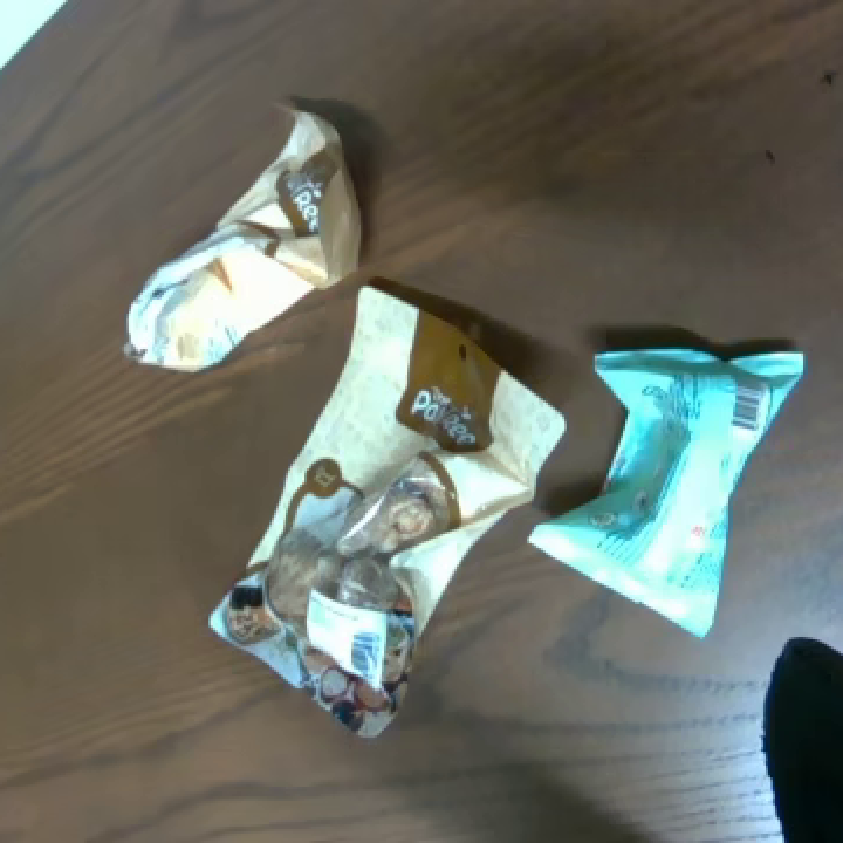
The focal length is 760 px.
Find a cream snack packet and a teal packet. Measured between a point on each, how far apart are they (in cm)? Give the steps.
Cream snack packet: at (434, 436), depth ≈ 40.4 cm
Teal packet: at (642, 539), depth ≈ 32.5 cm
Gap in the image plane ≈ 8.8 cm
Depth gap = 40.4 - 32.5 = 7.9 cm
Total distance = sqrt(gap in the image plane^2 + depth gap^2) = sqrt(8.8^2 + 7.9^2) = 11.8 cm
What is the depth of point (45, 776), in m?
0.570
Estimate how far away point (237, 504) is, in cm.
48.8
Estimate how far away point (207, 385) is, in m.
0.503
